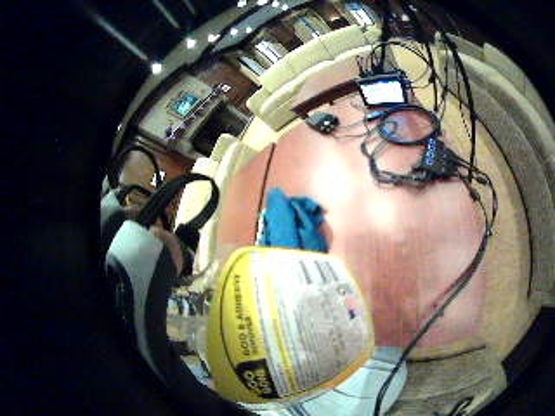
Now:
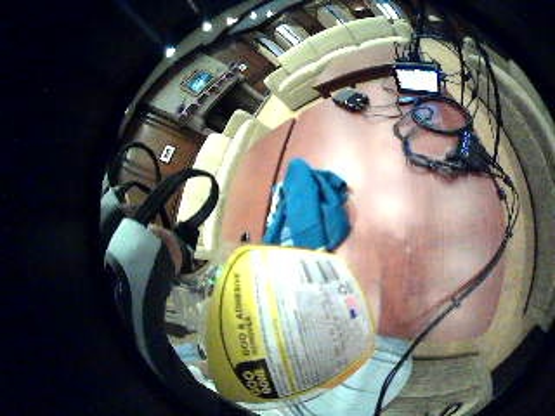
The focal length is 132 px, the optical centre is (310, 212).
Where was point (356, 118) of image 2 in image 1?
[327, 140]
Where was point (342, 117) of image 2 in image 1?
[315, 140]
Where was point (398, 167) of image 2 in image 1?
[366, 186]
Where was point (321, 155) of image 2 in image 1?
[297, 181]
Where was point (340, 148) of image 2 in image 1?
[314, 172]
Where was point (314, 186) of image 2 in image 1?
[292, 213]
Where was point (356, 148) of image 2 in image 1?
[328, 171]
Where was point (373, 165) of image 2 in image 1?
[344, 187]
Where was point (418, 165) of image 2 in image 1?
[384, 182]
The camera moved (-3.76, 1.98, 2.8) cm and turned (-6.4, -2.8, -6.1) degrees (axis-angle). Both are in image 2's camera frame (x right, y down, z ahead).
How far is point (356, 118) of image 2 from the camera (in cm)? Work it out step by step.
Same point in image 1: (327, 140)
Lens distortion: too large to triangulate
Depth by eye ~ 31.6 cm
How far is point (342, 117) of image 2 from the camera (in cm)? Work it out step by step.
Same point in image 1: (315, 140)
Lens distortion: too large to triangulate
Depth by eye ~ 35.1 cm
